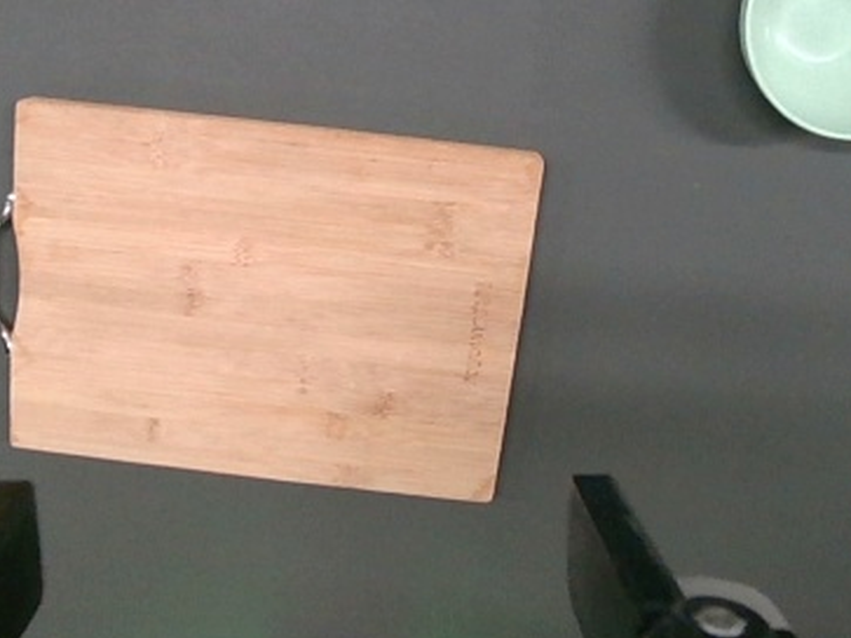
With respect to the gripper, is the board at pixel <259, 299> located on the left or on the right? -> I'm going with left.
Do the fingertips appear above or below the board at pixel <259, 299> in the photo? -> The fingertips appear below the board at pixel <259, 299> in the photo.
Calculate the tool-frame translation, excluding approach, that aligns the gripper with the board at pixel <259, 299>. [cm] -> Move 5.7 cm to the left and 4.3 cm down.
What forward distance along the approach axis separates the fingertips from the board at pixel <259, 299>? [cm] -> That'd be 41.8 cm.
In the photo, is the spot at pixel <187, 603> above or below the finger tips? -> The spot at pixel <187, 603> appears below the finger tips in the photo.
